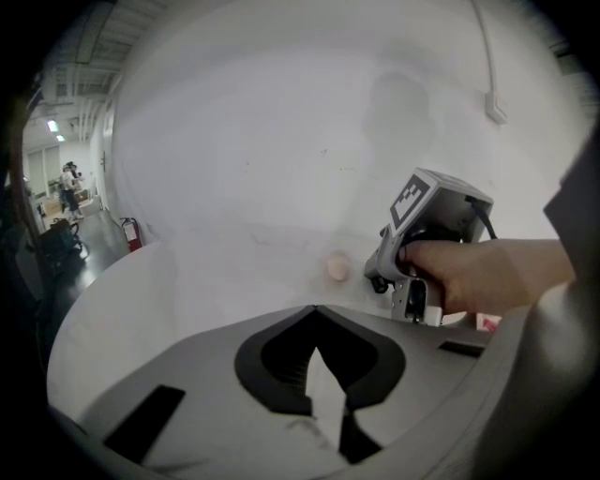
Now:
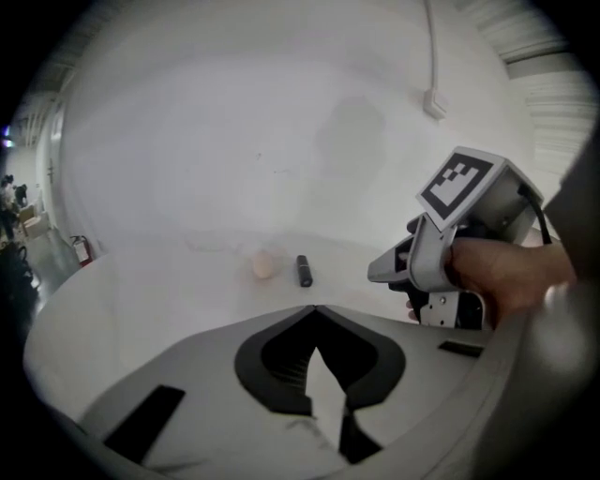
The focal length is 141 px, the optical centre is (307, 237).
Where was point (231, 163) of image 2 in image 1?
[294, 158]
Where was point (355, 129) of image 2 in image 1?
[422, 131]
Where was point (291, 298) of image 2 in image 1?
[363, 302]
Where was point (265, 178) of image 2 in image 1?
[329, 175]
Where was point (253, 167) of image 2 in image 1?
[317, 163]
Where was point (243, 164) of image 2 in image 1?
[306, 160]
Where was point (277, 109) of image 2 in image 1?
[342, 105]
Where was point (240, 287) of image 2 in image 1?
[315, 288]
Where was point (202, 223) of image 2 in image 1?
[259, 217]
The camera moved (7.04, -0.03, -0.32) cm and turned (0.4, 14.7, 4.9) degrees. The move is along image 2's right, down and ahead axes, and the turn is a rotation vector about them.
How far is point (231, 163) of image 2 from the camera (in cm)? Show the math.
In image 1: (294, 158)
Lens distortion: too large to triangulate
Estimated depth ≈ 35.4 cm
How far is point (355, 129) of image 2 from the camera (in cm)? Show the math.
In image 1: (422, 131)
Lens distortion: too large to triangulate
Estimated depth ≈ 33.9 cm
